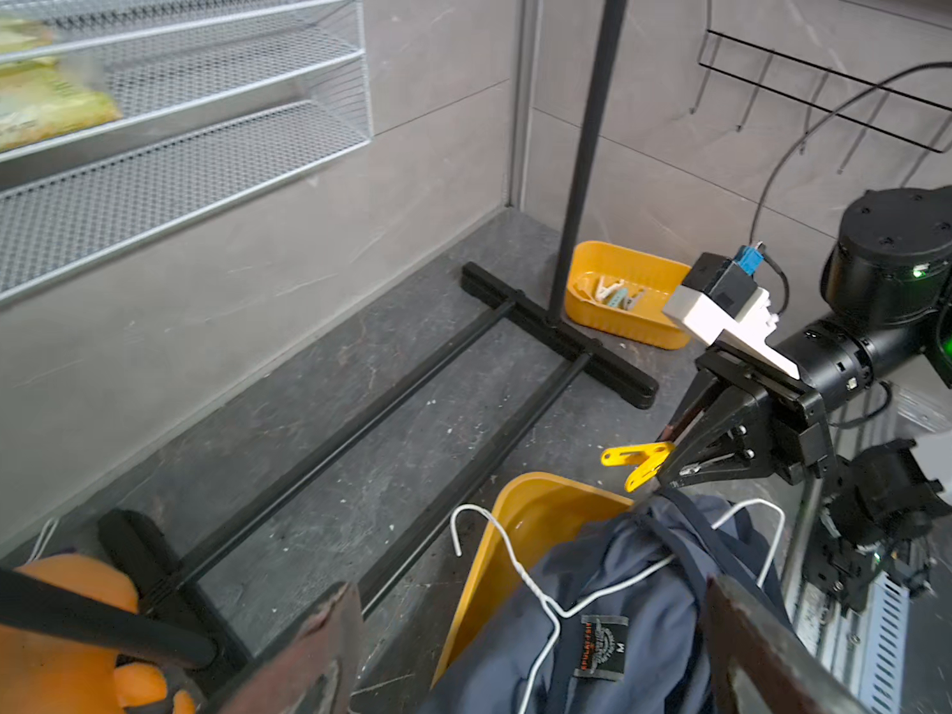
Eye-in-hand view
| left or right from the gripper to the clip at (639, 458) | right |
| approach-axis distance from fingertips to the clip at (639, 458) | 18.3 centimetres |
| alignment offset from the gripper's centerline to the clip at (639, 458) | right 7.7 centimetres, down 10.5 centimetres |
